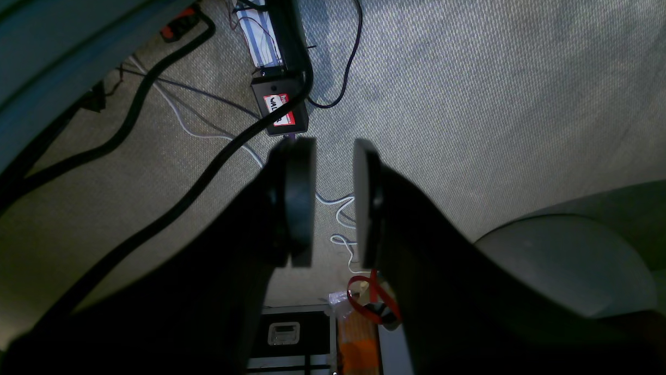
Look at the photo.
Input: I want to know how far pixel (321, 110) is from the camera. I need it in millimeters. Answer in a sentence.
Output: I'd estimate 706 mm.
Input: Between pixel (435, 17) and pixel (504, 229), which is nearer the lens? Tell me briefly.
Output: Going with pixel (435, 17).
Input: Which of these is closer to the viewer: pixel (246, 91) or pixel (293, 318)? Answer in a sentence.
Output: That's pixel (246, 91).
